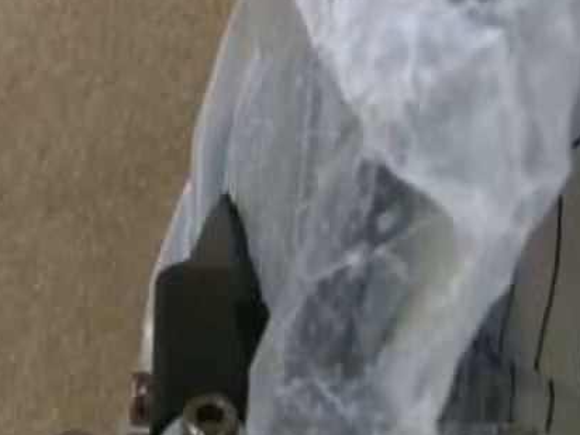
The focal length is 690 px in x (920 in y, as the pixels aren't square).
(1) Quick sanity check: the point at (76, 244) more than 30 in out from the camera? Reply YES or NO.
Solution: NO
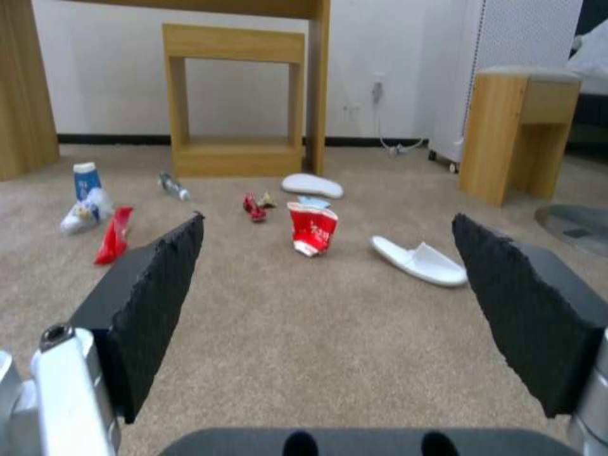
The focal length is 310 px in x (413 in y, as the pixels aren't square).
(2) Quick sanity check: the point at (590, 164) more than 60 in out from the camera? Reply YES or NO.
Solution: YES
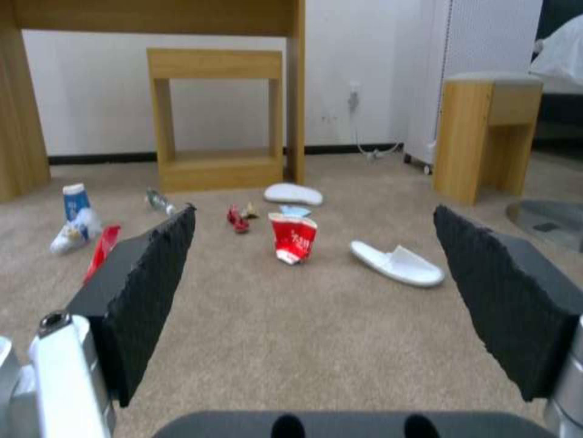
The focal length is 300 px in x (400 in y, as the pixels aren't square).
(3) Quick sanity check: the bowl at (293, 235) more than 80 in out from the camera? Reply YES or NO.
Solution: NO
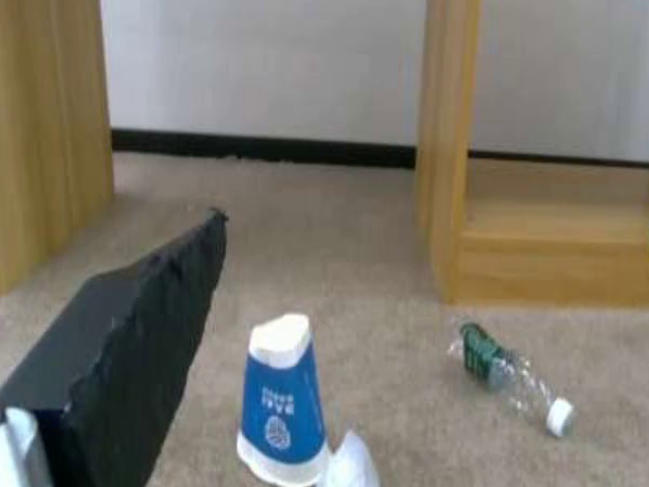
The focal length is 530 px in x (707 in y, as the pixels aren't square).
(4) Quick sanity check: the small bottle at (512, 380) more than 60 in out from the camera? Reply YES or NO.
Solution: NO
